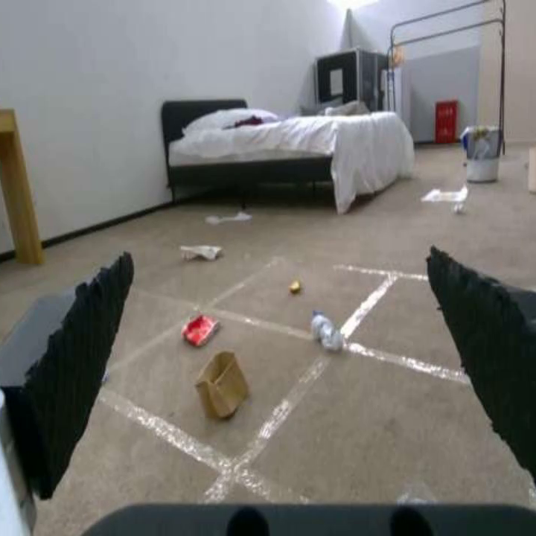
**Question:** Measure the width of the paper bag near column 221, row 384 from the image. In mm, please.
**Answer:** 127 mm

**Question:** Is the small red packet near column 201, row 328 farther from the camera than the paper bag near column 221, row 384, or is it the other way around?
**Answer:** the small red packet

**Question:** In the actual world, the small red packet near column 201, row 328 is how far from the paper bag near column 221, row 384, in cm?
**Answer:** 38.1 cm

